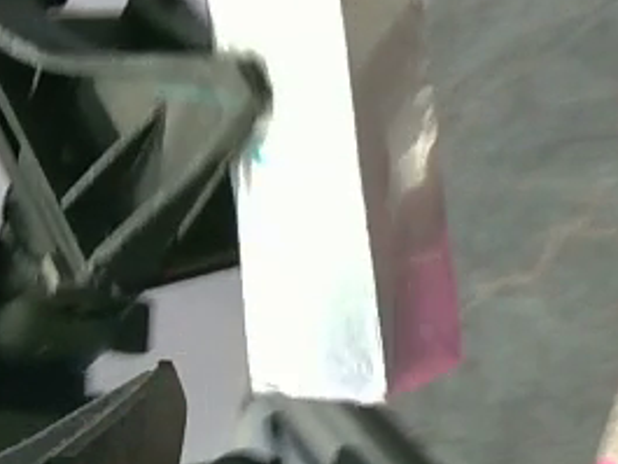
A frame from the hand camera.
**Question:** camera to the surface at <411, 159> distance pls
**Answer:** around 22.1 cm

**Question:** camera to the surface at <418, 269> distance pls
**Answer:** around 22.2 cm

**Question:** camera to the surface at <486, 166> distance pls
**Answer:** around 61.4 cm

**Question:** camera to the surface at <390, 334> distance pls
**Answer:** around 21.4 cm

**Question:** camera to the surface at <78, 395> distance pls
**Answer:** around 39.9 cm

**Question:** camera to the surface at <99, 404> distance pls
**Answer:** around 13.0 cm

